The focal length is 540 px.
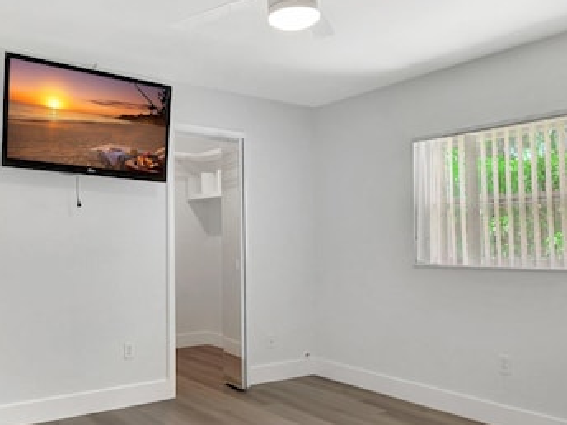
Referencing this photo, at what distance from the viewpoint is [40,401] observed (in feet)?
12.3

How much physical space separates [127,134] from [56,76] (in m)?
0.62

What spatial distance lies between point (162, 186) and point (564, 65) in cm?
301

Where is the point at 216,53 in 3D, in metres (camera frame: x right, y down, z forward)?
(-0.47, -1.11, 3.90)

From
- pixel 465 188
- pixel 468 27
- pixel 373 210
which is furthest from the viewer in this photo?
pixel 373 210

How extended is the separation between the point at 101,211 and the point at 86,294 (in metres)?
0.63

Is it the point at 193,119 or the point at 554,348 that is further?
the point at 193,119

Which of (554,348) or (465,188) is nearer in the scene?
(554,348)

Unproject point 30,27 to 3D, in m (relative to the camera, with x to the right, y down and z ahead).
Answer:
(-1.56, -1.14, 3.44)

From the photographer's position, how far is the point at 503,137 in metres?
3.78

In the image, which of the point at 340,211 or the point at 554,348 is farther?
the point at 340,211

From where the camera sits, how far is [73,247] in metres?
4.01

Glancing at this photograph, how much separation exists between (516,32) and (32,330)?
3.77m

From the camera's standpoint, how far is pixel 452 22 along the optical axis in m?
3.34

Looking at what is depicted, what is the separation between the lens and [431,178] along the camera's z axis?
4.30 metres

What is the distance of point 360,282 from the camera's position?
4.88 meters

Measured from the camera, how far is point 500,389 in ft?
12.1

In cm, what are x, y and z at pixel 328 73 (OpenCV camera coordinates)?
(36, -109, 435)

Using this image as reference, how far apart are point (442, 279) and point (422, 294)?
9.0 inches

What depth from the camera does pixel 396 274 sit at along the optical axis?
4.54m

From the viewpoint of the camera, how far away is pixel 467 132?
4.02 metres

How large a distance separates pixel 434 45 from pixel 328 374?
3.06 metres

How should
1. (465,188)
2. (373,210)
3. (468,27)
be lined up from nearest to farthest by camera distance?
1. (468,27)
2. (465,188)
3. (373,210)
